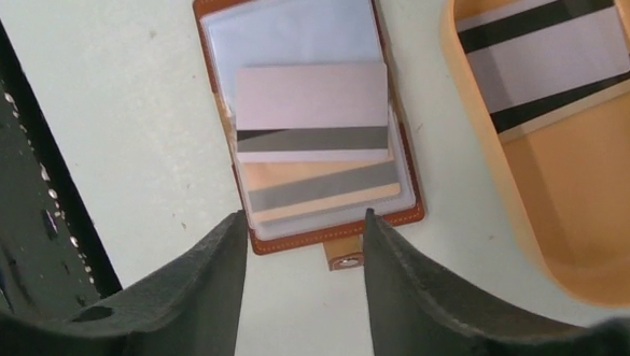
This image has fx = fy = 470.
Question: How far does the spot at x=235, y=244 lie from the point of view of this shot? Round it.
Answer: roughly 5 in

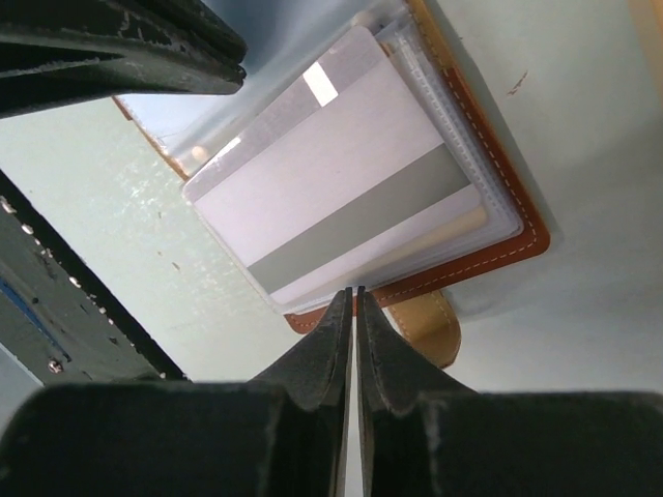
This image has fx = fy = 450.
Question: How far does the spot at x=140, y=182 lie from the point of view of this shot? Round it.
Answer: roughly 7 in

